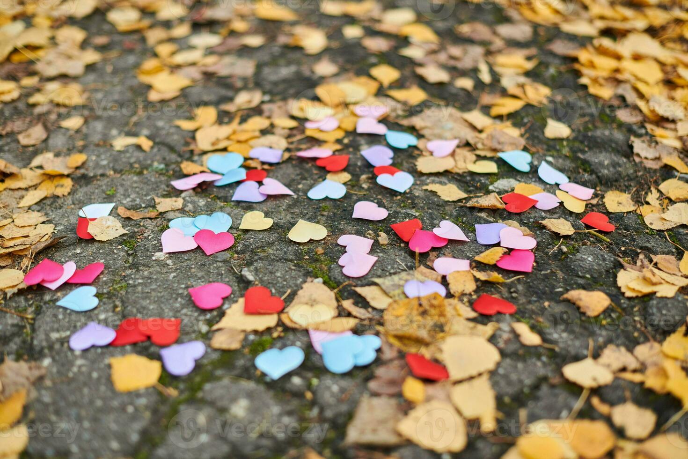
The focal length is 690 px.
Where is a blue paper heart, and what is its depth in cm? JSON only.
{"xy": [279, 360], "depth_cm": 69.1}
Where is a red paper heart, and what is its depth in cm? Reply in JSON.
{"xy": [493, 306], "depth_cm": 74.3}
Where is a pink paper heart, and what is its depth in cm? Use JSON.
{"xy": [210, 295], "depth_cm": 75.8}
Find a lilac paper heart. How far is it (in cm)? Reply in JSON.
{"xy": [91, 336], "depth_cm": 71.4}
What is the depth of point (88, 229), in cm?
84.9
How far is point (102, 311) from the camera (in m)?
0.747
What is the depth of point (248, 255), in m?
0.818
